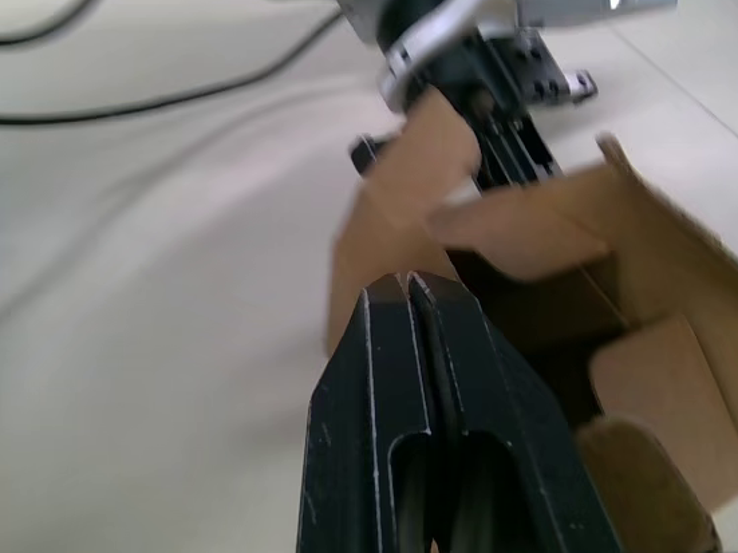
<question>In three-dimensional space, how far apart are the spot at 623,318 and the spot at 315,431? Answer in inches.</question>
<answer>3.2</answer>
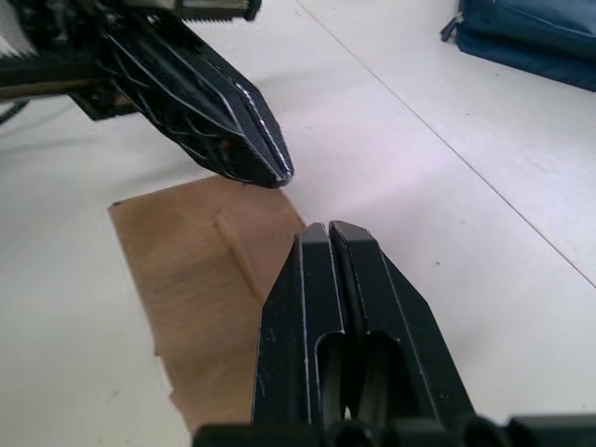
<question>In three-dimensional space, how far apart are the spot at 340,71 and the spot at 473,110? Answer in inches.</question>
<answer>4.7</answer>
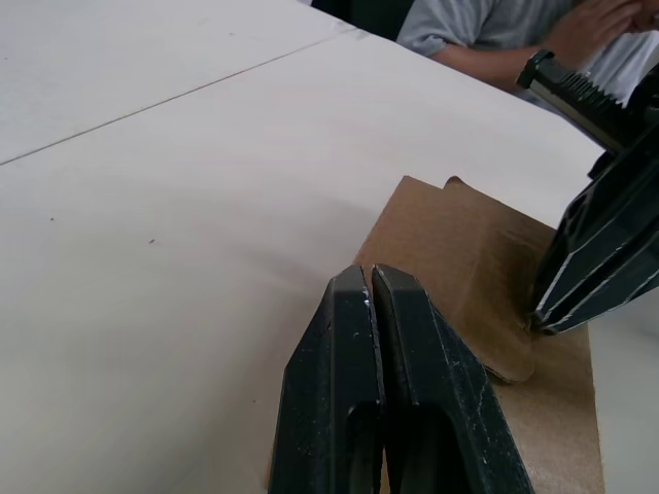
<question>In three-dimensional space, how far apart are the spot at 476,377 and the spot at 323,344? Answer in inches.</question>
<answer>1.0</answer>
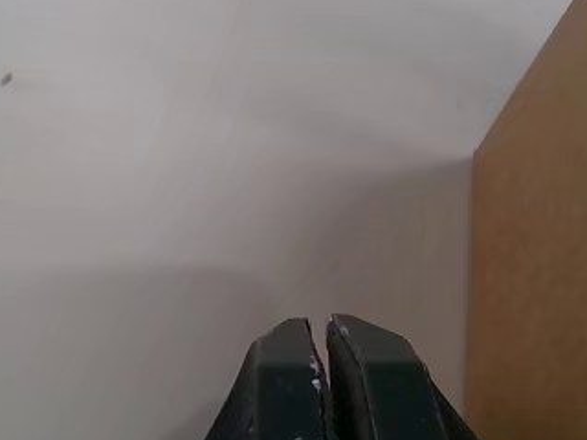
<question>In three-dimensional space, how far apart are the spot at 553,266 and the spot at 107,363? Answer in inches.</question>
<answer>2.4</answer>
